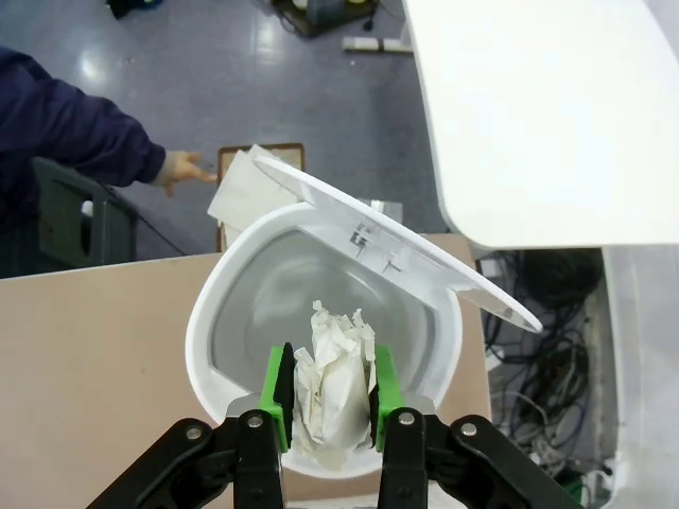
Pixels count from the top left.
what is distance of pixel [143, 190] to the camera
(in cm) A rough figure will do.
about 118 centimetres
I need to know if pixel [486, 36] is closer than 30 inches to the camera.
yes
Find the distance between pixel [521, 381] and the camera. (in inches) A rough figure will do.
about 46 inches
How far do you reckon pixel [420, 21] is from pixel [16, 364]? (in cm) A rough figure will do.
about 59 centimetres
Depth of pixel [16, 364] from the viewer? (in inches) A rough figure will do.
about 11 inches
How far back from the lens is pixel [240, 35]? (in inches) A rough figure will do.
about 52 inches
